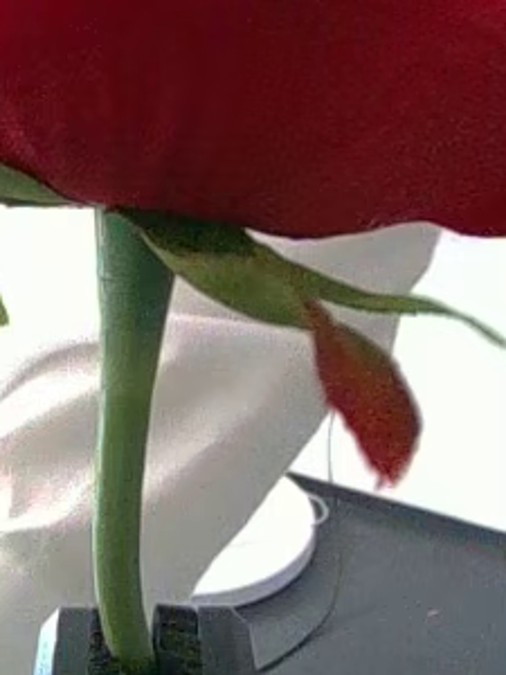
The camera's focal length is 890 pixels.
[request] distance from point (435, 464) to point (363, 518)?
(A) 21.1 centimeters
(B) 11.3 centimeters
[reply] (A)
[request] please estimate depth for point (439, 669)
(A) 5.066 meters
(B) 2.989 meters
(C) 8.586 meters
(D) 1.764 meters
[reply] (D)
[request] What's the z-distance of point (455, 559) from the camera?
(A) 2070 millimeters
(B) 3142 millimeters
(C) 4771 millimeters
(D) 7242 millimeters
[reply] (A)
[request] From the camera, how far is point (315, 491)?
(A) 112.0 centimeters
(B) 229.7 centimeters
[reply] (B)
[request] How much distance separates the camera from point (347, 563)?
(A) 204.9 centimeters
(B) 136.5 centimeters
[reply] (A)
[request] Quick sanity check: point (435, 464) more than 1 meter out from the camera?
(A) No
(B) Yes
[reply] (B)
